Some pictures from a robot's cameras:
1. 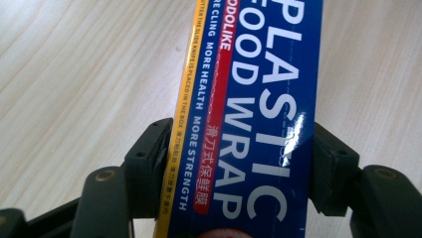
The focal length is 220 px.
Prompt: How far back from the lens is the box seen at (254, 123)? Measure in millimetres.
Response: It's 77 mm away.

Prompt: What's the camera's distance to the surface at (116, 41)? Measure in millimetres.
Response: 132 mm from the camera.

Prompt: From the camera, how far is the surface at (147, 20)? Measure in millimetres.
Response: The surface at (147, 20) sits about 136 mm away.

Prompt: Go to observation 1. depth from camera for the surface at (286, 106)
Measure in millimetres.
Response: Roughly 79 mm from the viewpoint.

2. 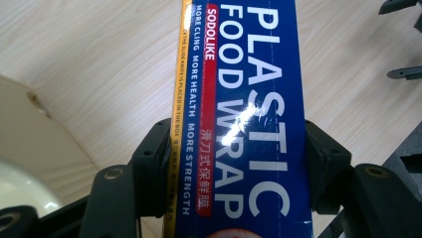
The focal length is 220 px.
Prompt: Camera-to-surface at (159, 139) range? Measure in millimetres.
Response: I'd estimate 82 mm.

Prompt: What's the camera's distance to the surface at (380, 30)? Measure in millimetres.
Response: It's about 358 mm away.

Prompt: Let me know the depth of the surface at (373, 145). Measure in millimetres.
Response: Maybe 342 mm.

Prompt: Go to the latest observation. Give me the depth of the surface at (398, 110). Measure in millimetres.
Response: Around 352 mm.

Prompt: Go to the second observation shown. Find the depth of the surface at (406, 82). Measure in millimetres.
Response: It's about 358 mm away.

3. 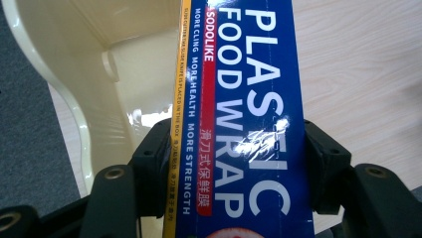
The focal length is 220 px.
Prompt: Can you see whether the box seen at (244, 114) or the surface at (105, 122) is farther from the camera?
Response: The surface at (105, 122) is farther.

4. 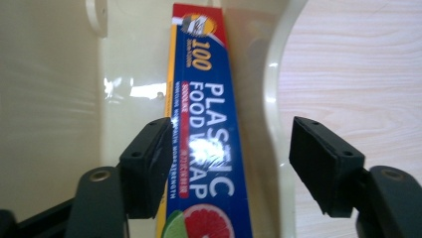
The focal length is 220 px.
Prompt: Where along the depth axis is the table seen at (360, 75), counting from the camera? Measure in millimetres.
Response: Close to 308 mm.

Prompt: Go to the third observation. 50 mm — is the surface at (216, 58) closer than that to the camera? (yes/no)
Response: No.

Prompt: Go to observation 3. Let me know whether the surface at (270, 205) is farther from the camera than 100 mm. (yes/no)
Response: No.

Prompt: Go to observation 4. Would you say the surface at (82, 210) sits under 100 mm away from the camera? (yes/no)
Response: Yes.

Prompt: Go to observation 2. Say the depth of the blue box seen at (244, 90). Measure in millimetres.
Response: Approximately 91 mm.

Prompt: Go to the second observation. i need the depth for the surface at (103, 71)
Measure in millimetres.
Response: It's about 290 mm away.

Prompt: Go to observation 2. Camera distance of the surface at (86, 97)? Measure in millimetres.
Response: 285 mm or so.

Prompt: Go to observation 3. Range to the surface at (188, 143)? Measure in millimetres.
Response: Close to 86 mm.

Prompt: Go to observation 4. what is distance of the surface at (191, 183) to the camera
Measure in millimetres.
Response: 126 mm, roughly.

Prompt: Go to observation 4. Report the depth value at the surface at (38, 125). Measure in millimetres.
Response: It's 144 mm away.

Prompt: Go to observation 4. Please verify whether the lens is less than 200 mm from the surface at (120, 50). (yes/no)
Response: No.

